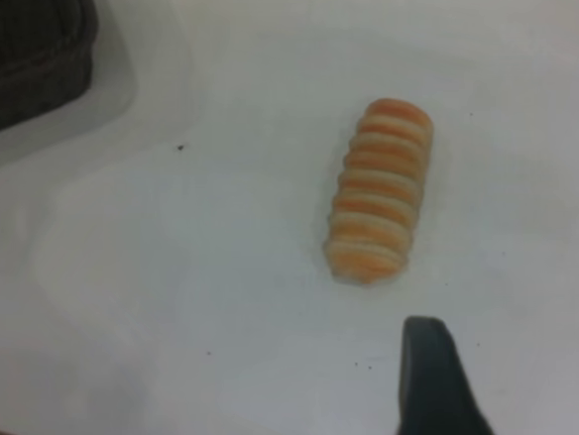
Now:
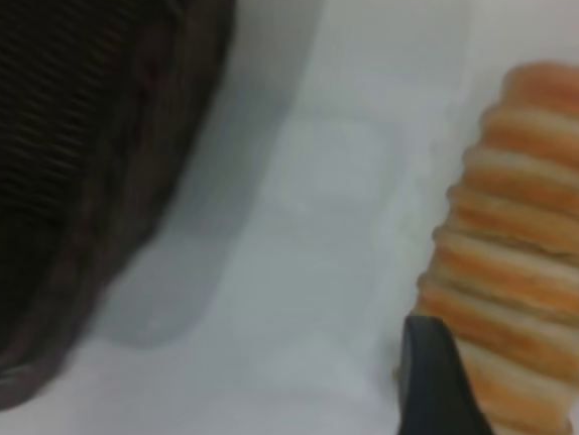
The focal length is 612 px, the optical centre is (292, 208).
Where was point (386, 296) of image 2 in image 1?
[315, 220]
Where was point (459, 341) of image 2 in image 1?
[353, 210]
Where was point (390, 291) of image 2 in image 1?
[317, 218]
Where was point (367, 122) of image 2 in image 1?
[300, 141]
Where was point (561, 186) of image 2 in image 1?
[391, 143]
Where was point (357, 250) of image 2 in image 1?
[299, 200]
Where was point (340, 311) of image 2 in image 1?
[291, 230]
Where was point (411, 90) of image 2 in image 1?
[321, 126]
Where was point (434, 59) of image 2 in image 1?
[332, 112]
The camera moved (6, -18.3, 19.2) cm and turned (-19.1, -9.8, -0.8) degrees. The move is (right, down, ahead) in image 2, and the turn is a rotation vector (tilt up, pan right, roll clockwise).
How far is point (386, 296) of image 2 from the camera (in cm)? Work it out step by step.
Match in image 1: (315, 220)
Lens distortion: small
Without the rotation = (315, 220) rotated by (19.1, 9.8, 0.8) degrees = (428, 8)
Parallax in y = 8 − 296 = -288 px
Pixels from centre = 8 − 208 = -200 px
Depth = (focal length × move down − pixels from centre × move ahead) / parallax = (612 × (-18.3) − (-200) × 19.2) / (-288) = (-11199.6 − (-3840)) / (-288) = -7359.6 / (-288) = 25.6 cm
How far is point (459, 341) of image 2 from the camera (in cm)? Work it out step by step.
Match in image 1: (353, 210)
Lens distortion: small
Without the rotation = (353, 210) rotated by (19.1, 9.8, 0.8) degrees = (471, -4)
Parallax in y = -4 − 341 = -345 px
Pixels from centre = -4 − 208 = -212 px
Depth = (focal length × move down − pixels from centre × move ahead) / parallax = (612 × (-18.3) − (-212) × 19.2) / (-345) = (-11199.6 − (-4070.4)) / (-345) = -7129.2 / (-345) = 20.7 cm
